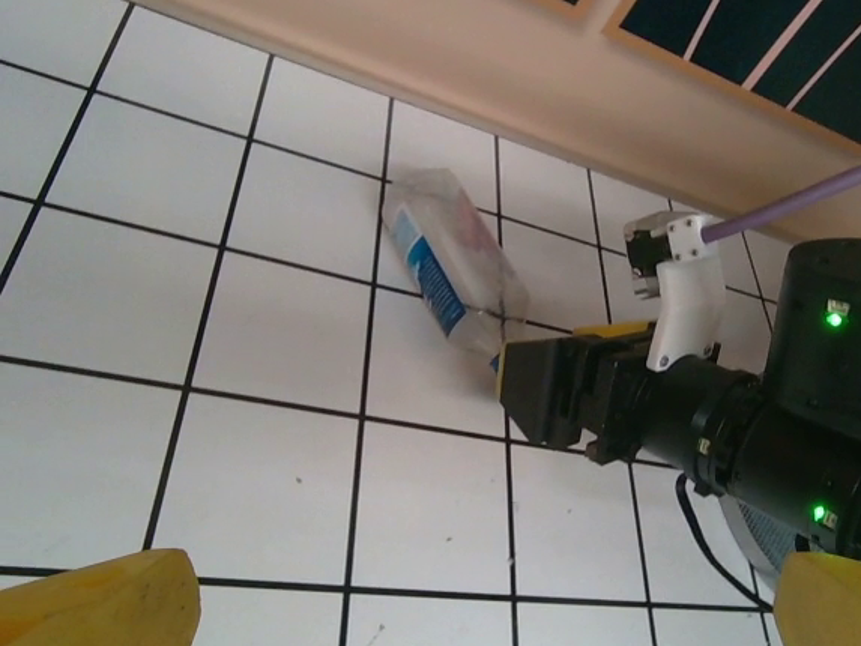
left or right of the gripper, the bottle?
Left
How far does the TCP still need to travel forward to reach the level of the bottle?
About 11.8 in
